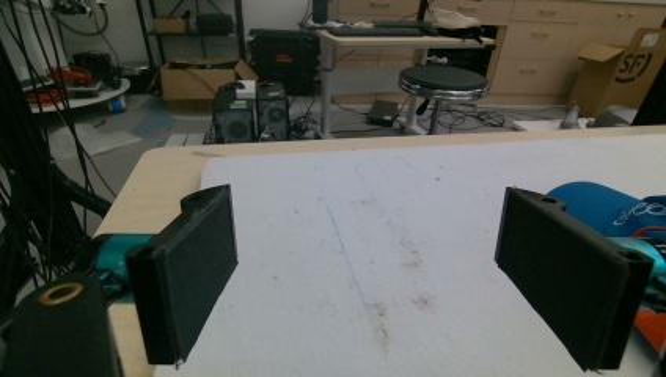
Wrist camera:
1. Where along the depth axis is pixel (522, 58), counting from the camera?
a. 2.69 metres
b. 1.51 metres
a
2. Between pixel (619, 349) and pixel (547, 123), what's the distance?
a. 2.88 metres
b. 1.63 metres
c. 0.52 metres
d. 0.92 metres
a
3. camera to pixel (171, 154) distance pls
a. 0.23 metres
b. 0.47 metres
b
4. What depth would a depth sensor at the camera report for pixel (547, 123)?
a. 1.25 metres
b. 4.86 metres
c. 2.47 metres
c
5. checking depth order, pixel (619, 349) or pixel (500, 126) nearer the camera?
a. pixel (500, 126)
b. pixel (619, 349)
b
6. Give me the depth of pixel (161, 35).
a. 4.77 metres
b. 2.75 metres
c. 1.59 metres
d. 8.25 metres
b
